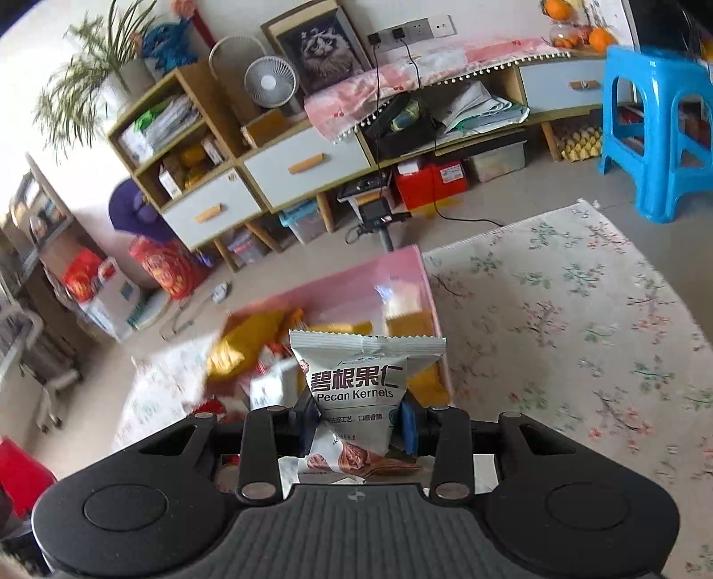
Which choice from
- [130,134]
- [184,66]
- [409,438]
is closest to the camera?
[409,438]

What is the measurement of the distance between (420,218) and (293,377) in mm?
884

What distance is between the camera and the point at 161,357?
0.507 m

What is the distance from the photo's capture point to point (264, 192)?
1031 mm

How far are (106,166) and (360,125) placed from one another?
1.213 m

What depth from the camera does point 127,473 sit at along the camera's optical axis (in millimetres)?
51

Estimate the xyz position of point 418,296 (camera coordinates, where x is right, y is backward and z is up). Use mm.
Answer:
(59, -322, 18)

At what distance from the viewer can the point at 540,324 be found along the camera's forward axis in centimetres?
26.9

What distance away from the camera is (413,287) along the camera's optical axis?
13.22 inches

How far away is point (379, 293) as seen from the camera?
0.378m

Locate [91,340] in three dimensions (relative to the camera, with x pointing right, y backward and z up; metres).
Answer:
(-1.750, -1.645, -0.166)

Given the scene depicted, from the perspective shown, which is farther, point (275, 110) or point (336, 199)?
point (336, 199)

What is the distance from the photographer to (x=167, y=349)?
0.513 m

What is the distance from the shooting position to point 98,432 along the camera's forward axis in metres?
1.080

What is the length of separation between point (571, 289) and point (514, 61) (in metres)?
0.877

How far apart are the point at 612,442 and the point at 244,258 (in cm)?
133.1

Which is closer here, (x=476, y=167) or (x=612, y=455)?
(x=612, y=455)

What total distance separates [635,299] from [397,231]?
85.4 cm

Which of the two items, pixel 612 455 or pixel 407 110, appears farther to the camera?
pixel 407 110

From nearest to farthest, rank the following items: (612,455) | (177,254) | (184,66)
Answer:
(612,455) → (184,66) → (177,254)

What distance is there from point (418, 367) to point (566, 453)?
6.7cm

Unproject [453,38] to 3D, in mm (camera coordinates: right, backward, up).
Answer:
(341, -840, 992)

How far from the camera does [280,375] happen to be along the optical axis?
27.3cm
